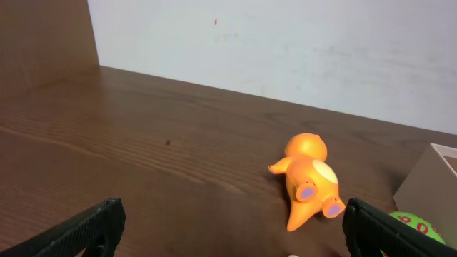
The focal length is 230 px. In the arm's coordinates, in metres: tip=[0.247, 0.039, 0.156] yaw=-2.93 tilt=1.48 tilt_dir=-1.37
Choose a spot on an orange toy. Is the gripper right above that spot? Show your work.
Orange toy: at (308, 177)
Where the gripper would land: below the image
Offset right in the image ≈ 0.105 m
Offset up in the image ≈ 0.139 m
Image right, in the arm's axes = (cos(yaw), sin(yaw)) = (cos(-2.93), sin(-2.93)) = (-0.978, -0.210)
Image up, in the arm's axes = (-sin(yaw), cos(yaw)) = (0.210, -0.978)
Move = offset right × image right + offset up × image up = 0.105 × (-0.978, -0.210) + 0.139 × (0.210, -0.978) = (-0.073, -0.158) m
Goal = tip + move = (0.247, 0.039) + (-0.073, -0.158) = (0.174, -0.119) m
Length of the move = √((-0.073)² + (-0.158)²) = 0.174 m
Lined up (within 0.02 m)? 0.174 ≥ 0.02, so no
